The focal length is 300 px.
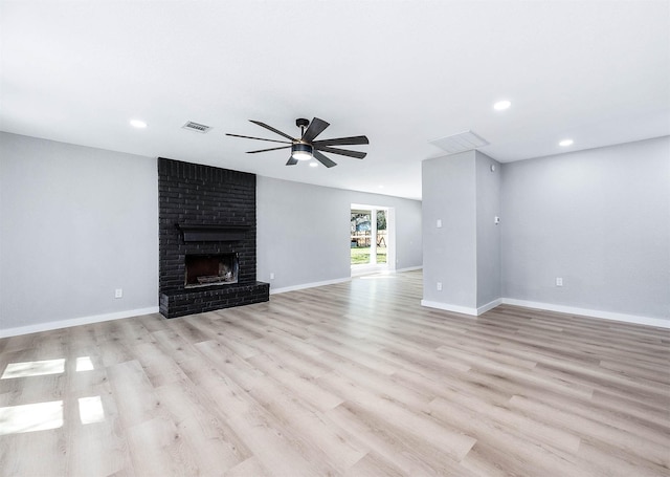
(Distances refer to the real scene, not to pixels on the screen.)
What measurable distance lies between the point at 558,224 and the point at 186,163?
6069mm

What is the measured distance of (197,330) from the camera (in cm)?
373

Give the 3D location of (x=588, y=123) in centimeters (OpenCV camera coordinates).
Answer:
(283, -128, 329)

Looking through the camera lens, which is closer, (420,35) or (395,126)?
(420,35)

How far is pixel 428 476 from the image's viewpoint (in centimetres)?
144

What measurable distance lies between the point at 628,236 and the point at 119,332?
6.81 meters

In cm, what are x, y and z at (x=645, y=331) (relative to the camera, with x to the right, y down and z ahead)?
(378, 114, 360)

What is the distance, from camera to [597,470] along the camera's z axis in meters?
1.47

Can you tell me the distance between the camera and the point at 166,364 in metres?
2.74

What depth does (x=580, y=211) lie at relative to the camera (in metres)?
4.40

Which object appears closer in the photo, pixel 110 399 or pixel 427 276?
pixel 110 399

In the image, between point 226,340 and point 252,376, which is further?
point 226,340

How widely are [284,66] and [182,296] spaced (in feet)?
12.0

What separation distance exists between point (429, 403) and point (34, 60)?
12.2 feet

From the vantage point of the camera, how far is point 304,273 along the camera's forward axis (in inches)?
266

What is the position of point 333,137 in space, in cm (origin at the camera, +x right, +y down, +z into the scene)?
(-2, -126, 371)

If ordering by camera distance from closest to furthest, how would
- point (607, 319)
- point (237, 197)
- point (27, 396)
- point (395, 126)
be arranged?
point (27, 396) → point (395, 126) → point (607, 319) → point (237, 197)

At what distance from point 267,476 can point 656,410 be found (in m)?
2.54

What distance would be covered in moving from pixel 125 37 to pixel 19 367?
3.03 meters

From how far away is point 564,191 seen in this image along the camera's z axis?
14.9 feet

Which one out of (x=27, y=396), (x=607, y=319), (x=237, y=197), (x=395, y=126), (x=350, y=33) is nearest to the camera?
(x=350, y=33)

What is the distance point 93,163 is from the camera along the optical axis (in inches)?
164

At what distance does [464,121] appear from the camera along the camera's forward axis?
323 cm
